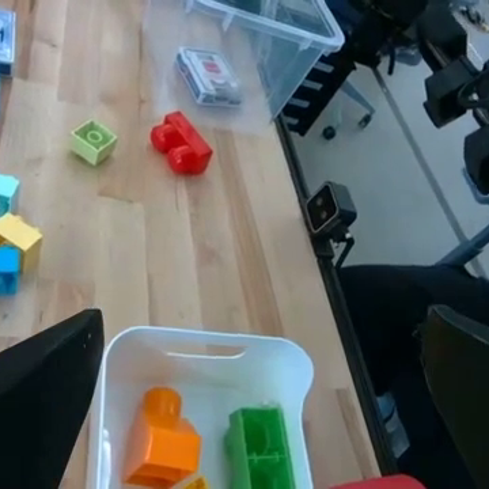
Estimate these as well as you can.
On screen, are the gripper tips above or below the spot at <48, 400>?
Above
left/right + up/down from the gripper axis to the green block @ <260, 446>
Right: 1.6 cm; down: 17.0 cm
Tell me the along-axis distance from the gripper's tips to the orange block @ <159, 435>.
~9.6 cm
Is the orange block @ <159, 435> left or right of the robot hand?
Left
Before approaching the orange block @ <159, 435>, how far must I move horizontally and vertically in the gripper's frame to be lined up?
Left: 4.4 cm; down: 12.5 cm
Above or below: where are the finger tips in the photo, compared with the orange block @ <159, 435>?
Above
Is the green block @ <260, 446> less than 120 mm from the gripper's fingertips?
No
